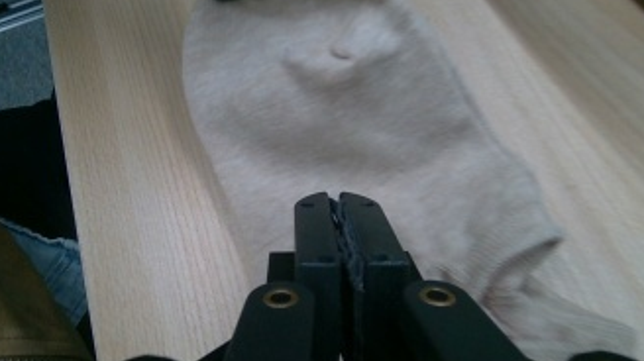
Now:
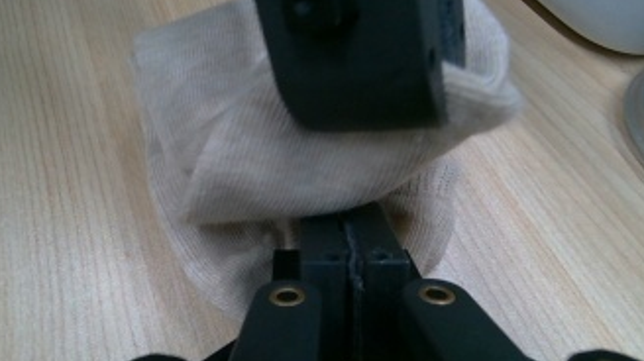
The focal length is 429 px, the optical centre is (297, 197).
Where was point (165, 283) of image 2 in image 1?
hidden
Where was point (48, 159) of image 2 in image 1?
[182, 220]
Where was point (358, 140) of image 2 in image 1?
moved
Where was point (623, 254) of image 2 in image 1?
out of view
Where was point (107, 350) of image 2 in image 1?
out of view
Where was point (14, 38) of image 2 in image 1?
[140, 99]
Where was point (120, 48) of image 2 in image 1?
hidden
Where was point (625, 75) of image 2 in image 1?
out of view
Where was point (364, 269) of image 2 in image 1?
on the gripper
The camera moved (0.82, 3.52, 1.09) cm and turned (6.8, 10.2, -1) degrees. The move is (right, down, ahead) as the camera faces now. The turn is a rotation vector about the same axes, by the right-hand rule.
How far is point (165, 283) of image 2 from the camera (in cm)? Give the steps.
In image 1: hidden, so can't triangulate
Estimated depth ≈ 10.9 cm
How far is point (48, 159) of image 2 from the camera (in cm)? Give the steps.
In image 1: (182, 220)
Lens distortion: small
Corrected for the turn = (182, 220) rotated by (-6.8, -10.2, 1) degrees = (92, 272)
Disparity in y = 272 - 159 = 113 px
Pixels from centre = 272 - 197 = 75 px
Depth = (focal length · move down - pixels from centre · move ahead) / disparity = (429 · 3.52 - 75 · 1.09) / 113 = (1510.08 - 81.75) / 113 = 1428.33 / 113 = 12.6 cm
